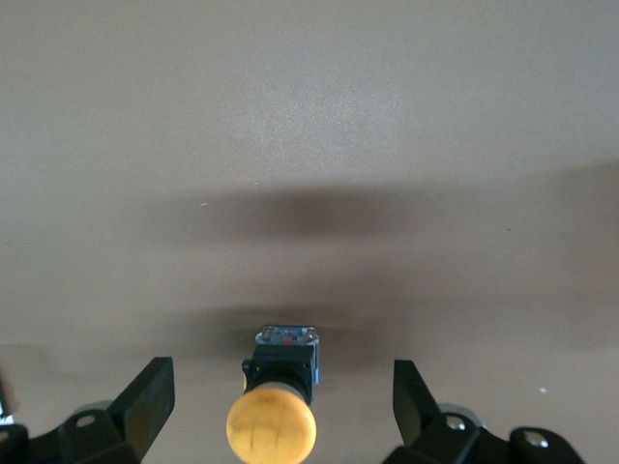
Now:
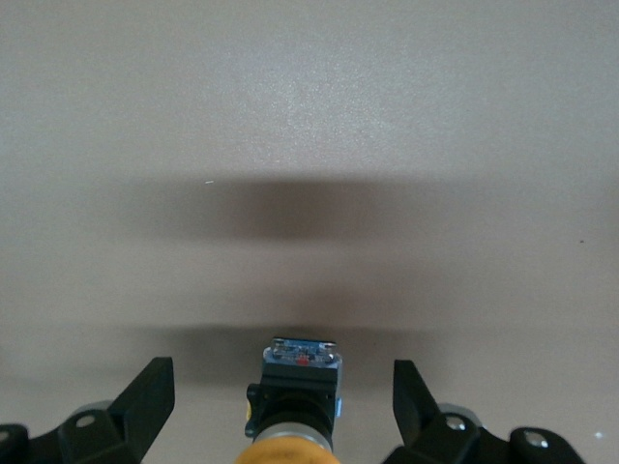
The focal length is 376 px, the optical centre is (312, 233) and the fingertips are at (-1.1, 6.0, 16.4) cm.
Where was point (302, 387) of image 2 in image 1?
[285, 360]
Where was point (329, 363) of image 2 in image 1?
[308, 342]
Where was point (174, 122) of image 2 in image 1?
[182, 147]
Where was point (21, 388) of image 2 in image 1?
[66, 381]
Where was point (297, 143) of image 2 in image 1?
[289, 160]
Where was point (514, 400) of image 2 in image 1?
[470, 365]
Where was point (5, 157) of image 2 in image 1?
[37, 186]
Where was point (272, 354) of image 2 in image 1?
[263, 338]
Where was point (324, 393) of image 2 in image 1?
[302, 363]
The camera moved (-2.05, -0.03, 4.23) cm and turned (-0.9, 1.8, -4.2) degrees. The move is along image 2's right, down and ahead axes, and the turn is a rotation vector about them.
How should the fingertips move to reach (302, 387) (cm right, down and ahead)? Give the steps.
In image 1: (285, 360)
Lens distortion: small
Corrected for the turn = (285, 360) rotated by (0.9, -1.8, 4.2) degrees = (264, 351)
Parallax in x = 264 − 302 = -38 px
Pixels from centre = 264 − 312 = -48 px
Depth = (focal length × move right − pixels from centre × move ahead) ÷ parallax = (376 × (-2.05) − (-48) × 4.23) ÷ (-38) = (-770.8 − (-203.04)) ÷ (-38) = -567.76 ÷ (-38) = 14.9 cm
Right of the camera = (x − centre x) × depth ÷ focal length = (302 − 312) × 14.9 ÷ 376 = -0.4 cm
Down from the camera = (y − centre y) × depth ÷ focal length = (387 − 233) × 14.9 ÷ 376 = 6.1 cm
Offset = (right, down, depth) − fingertips = (-0.4, 6.1, 14.9) − (-1.1, 6.0, 16.4) = (0.7, 0.1, -1.5) cm
Between the fingers? yes
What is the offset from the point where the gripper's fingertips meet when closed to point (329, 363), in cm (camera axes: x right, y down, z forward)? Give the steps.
In image 1: (308, 342)
Lens distortion: small
Corrected for the turn = (308, 342) rotated by (0.9, -1.8, 4.2) degrees = (288, 335)
Parallax in x = 288 − 329 = -41 px
Pixels from centre = 288 − 312 = -24 px
Depth = (focal length × move right − pixels from centre × move ahead) ÷ parallax = (376 × (-2.05) − (-24) × 4.23) ÷ (-41) = (-770.8 − (-101.52)) ÷ (-41) = -669.28 ÷ (-41) = 16.3 cm
Right of the camera = (x − centre x) × depth ÷ focal length = (329 − 312) × 16.3 ÷ 376 = 0.7 cm
Down from the camera = (y − centre y) × depth ÷ focal length = (363 − 233) × 16.3 ÷ 376 = 5.6 cm
Offset = (right, down, depth) − fingertips = (0.7, 5.6, 16.3) − (-1.1, 6.0, 16.4) = (1.8, -0.4, -0.1) cm
Between the fingers? yes
